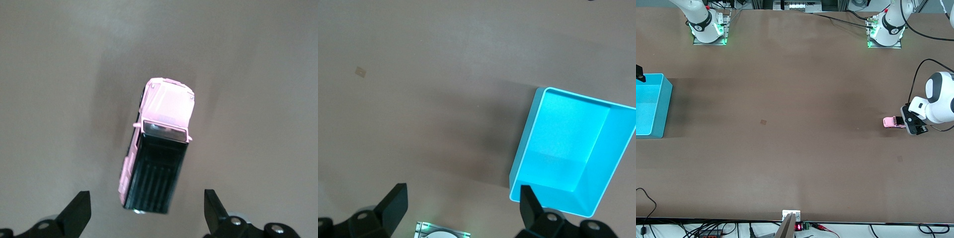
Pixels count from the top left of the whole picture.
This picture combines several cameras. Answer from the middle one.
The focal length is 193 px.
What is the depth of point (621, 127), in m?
0.48
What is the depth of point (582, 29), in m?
0.50
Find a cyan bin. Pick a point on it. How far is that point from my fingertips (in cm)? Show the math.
Where the fingertips would meet: at (465, 189), depth ~ 16.4 cm
Cyan bin: at (522, 154), depth ~ 49.7 cm
Forward = object depth - fingertip depth = 49.7 - 16.4 = 33.3 cm
Right of the fingertips ~ 12.4 cm
Down from the fingertips ~ 3.0 cm
Total distance = sqrt(forward**2 + right**2 + down**2) = sqrt(33.3**2 + 12.4**2 + 3.0**2) = 35.7 cm
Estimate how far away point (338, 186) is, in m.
0.66
